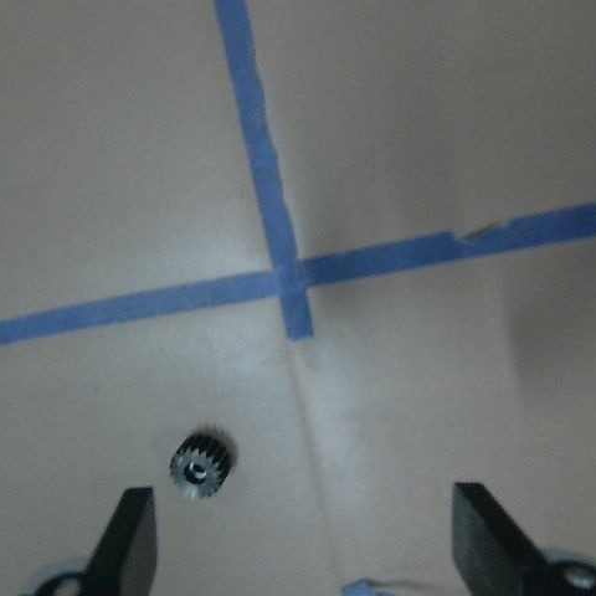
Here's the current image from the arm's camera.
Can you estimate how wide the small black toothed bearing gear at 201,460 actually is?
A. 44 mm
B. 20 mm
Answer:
B
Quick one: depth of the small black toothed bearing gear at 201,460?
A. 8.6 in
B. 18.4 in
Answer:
A
